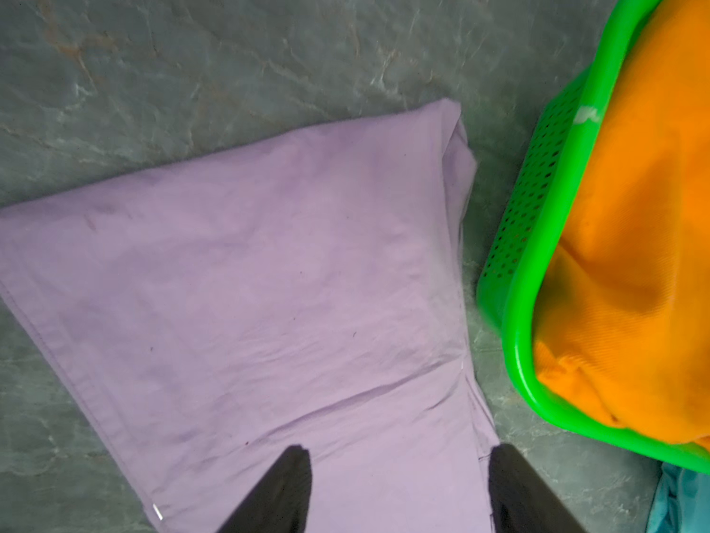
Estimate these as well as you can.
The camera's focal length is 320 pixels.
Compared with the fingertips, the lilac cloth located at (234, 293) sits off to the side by 10 cm left.
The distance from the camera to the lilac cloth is 21 cm.
